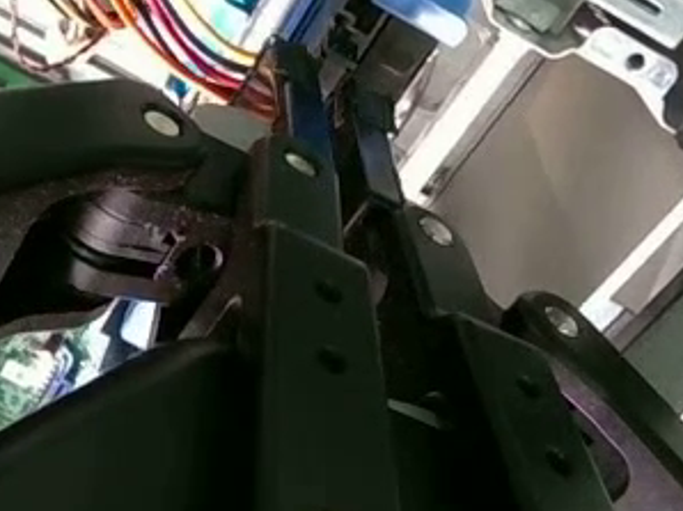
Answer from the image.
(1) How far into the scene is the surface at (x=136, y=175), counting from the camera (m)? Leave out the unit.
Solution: 0.103
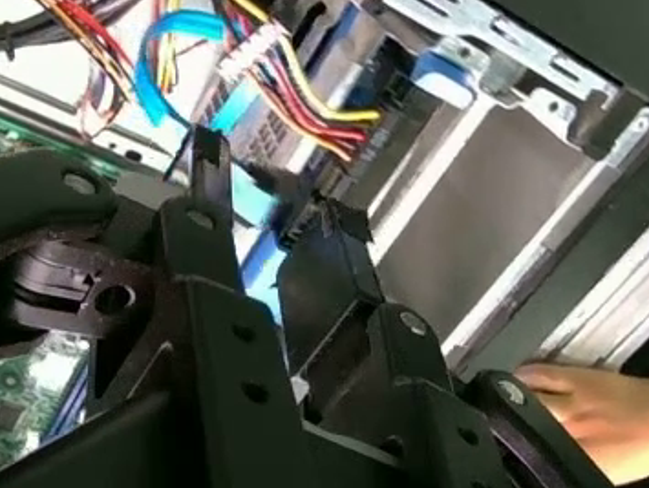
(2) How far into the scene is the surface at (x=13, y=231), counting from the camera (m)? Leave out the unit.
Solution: 0.087
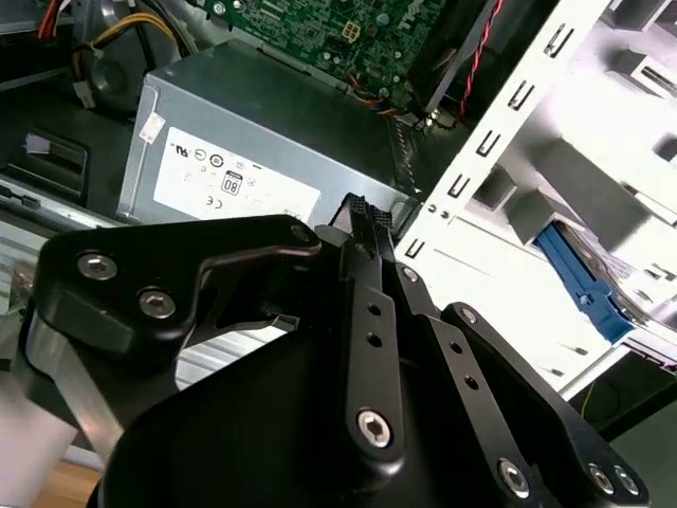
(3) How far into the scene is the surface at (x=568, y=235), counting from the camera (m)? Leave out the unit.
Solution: 0.327
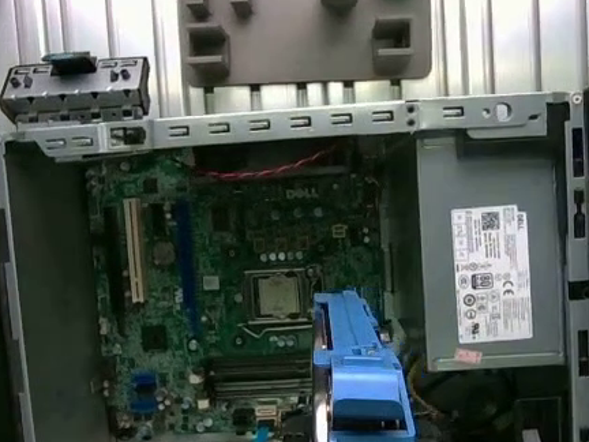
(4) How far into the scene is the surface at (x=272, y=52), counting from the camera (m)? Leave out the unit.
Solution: 0.455
